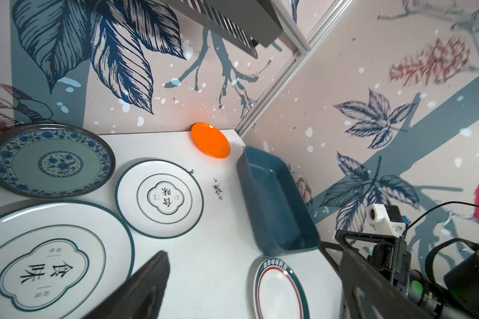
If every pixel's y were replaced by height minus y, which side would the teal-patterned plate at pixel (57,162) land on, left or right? left
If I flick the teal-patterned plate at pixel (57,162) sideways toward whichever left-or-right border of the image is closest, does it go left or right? left
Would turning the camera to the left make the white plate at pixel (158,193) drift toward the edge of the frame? no
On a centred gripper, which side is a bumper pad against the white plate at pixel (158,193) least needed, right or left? right
